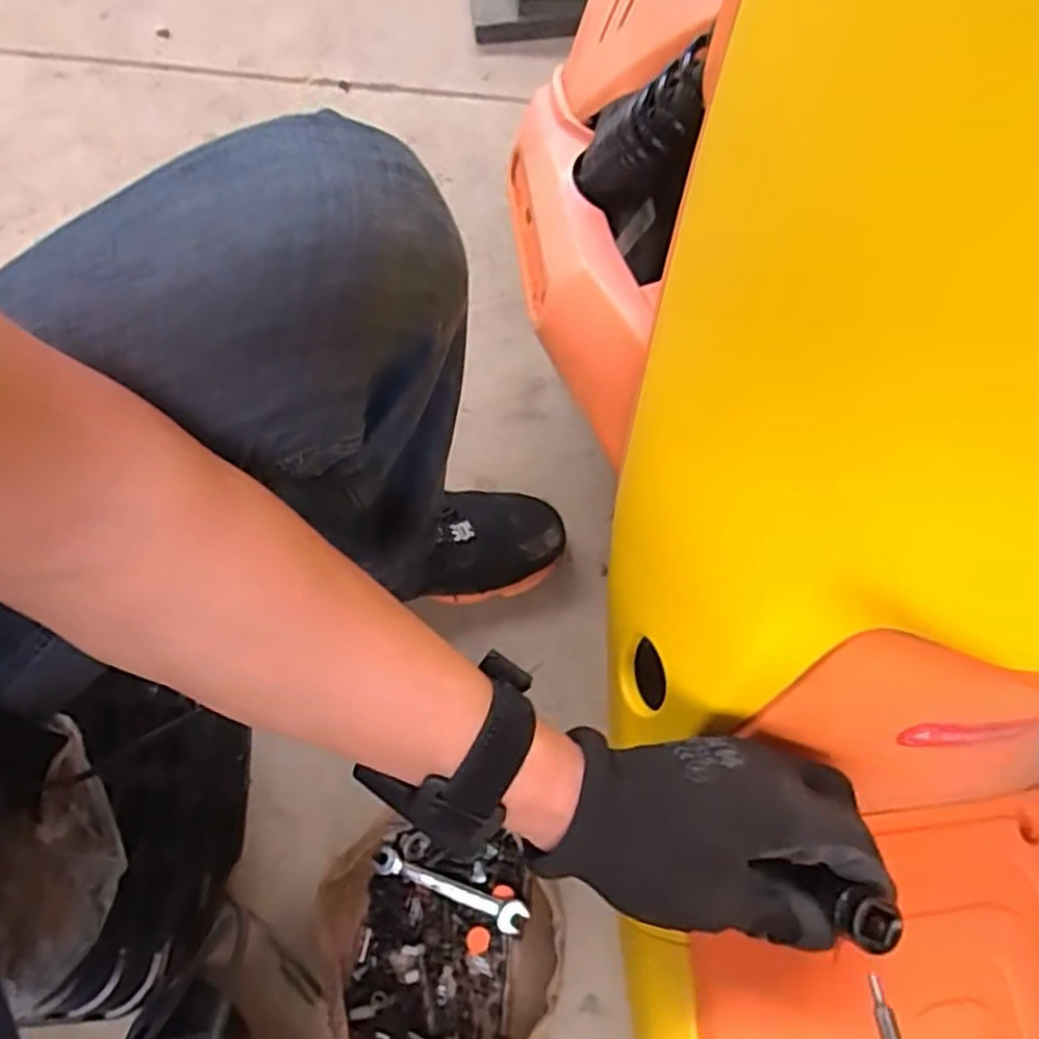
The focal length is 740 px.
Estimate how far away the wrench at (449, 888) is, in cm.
61.3
